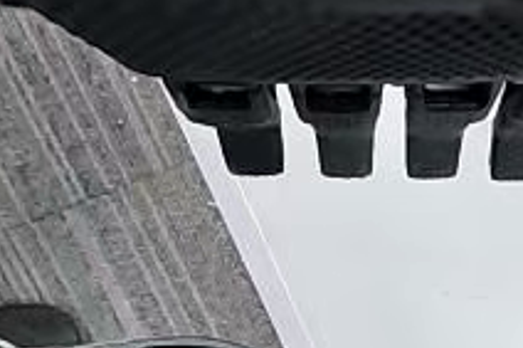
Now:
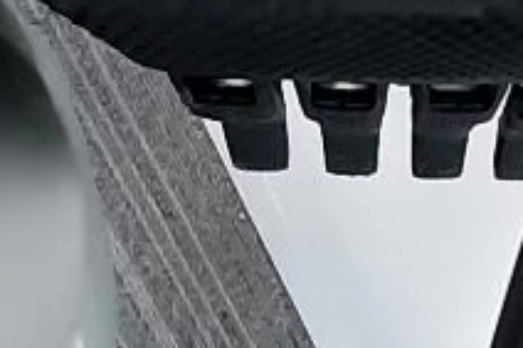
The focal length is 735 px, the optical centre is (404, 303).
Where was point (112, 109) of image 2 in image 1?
[172, 266]
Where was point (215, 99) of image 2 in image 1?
on the gripper
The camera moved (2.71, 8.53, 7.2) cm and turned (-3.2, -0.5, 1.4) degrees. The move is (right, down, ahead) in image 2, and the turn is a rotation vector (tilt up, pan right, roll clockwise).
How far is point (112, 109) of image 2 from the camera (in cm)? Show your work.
Match in image 1: (172, 266)
Lens distortion: small
Without the rotation = (172, 266) rotated by (3.2, 0.5, -1.4) degrees = (177, 230)
Parallax in y = 230 − 109 = 121 px
Pixels from centre = 230 − 303 = -73 px
Depth = (focal length × move down − pixels from centre × move ahead) ÷ parallax = (735 × 8.53 − (-73) × 7.2) ÷ 121 = (6269.55 − (-525.6)) ÷ 121 = 6795.15 ÷ 121 = 56.2 cm
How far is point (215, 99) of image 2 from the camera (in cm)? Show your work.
Match in image 1: it moves with the camera, so can't triangulate
Estimated depth ≈ 11.2 cm
